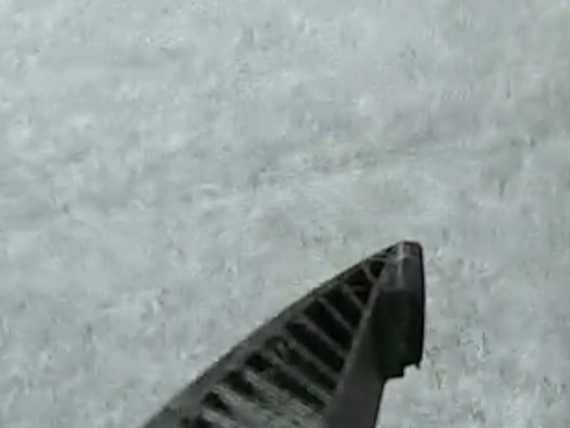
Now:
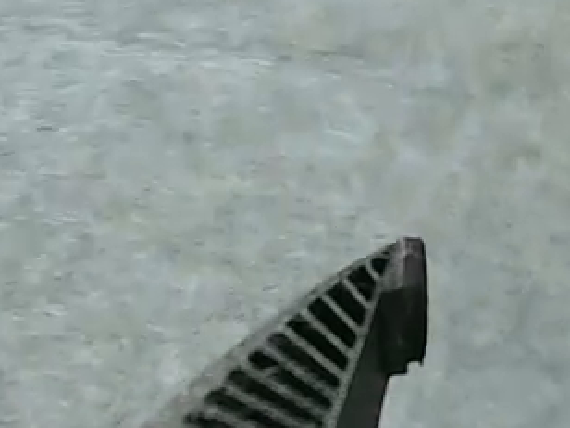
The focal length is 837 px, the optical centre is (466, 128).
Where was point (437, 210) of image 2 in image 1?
[521, 240]
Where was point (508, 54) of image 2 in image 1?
[540, 104]
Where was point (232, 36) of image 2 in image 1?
[326, 159]
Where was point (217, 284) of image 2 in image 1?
hidden
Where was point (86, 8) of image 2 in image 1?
[212, 174]
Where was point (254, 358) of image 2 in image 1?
on the gripper
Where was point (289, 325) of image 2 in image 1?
on the gripper
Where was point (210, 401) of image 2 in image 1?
on the gripper
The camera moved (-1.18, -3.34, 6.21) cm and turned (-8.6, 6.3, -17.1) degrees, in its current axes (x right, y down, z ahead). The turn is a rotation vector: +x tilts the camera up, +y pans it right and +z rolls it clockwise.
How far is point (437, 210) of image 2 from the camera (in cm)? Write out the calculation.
Same point in image 1: (521, 240)
Lens distortion: small
Corrected for the turn = (521, 240) rotated by (8.6, -6.3, 17.1) degrees = (413, 113)
Shift in y = 113 - 210 = -97 px
Pixels from centre = 113 - 128 = -15 px
Depth = (focal length * move down - pixels from centre * move ahead) / shift = (837 * (-3.34) - (-15) * 6.21) / (-97) = (-2795.58 - (-93.15)) / (-97) = -2702.43 / (-97) = 27.9 cm
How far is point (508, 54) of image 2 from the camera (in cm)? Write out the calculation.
Same point in image 1: (540, 104)
Lens distortion: small
Corrected for the turn = (540, 104) rotated by (8.6, -6.3, 17.1) degrees = (472, -12)
Shift in y = -12 - 54 = -66 px
Pixels from centre = -12 - 128 = -140 px
Depth = (focal length * move down - pixels from centre * move ahead) / shift = (837 * (-3.34) - (-140) * 6.21) / (-66) = (-2795.58 - (-869.4)) / (-66) = -1926.18 / (-66) = 29.2 cm
